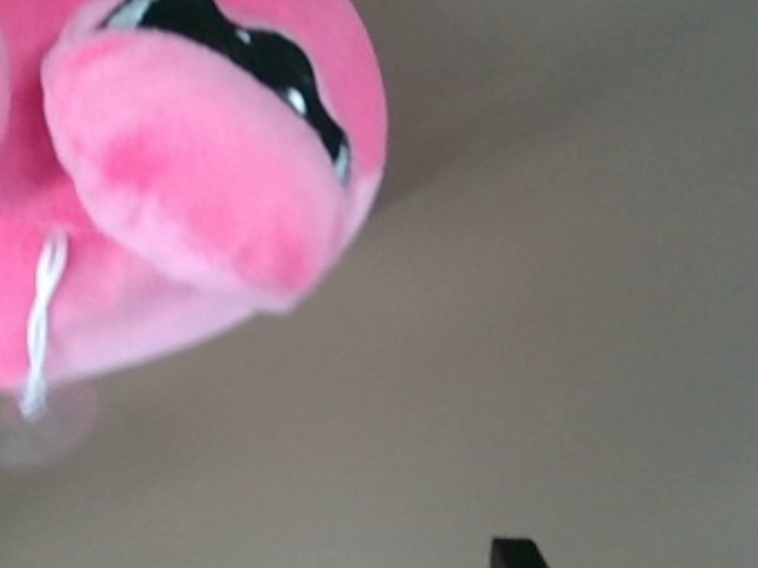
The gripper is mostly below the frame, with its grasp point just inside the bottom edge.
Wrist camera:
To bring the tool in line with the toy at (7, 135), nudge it left.
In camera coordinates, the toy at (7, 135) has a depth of fifteen centimetres.
